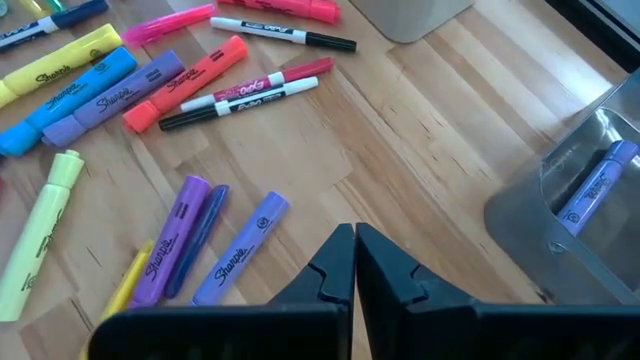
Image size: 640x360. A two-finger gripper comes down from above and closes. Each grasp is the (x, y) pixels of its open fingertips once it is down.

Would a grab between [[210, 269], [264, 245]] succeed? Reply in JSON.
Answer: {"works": false, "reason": "too_narrow"}

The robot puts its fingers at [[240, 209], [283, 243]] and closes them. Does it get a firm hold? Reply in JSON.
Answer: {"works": true}

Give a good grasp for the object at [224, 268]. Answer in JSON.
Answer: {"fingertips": [[221, 235], [264, 267]]}

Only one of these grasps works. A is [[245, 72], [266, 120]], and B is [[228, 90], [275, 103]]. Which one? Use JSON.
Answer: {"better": "A", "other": "too_narrow"}

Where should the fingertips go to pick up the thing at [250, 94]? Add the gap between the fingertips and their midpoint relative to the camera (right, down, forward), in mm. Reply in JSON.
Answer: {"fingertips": [[243, 77], [259, 117]], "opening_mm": 43, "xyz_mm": [-65, -73, 279]}

